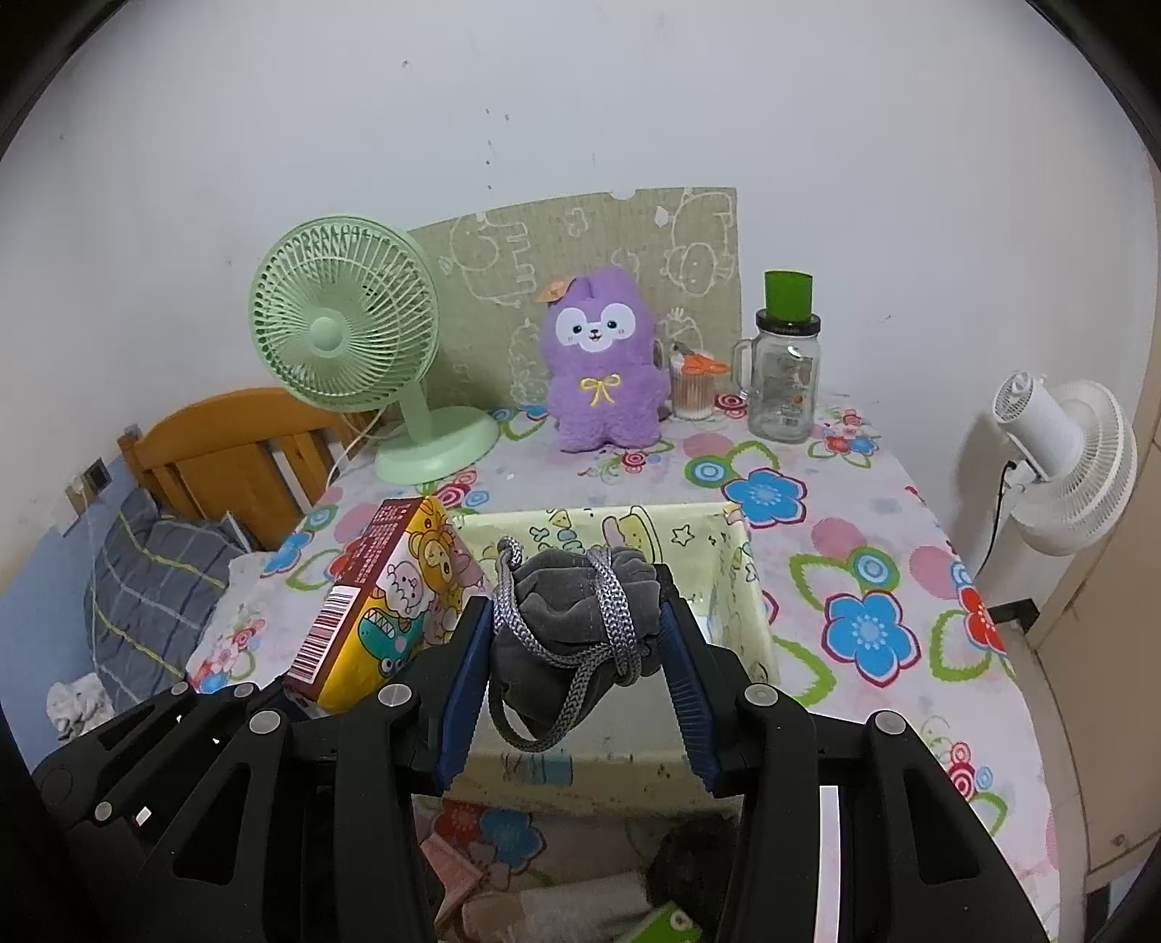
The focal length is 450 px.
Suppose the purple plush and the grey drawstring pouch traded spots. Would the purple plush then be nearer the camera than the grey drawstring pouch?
yes
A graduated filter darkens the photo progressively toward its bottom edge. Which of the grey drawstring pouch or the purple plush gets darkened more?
the grey drawstring pouch
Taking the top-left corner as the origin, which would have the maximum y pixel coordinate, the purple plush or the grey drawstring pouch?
the grey drawstring pouch
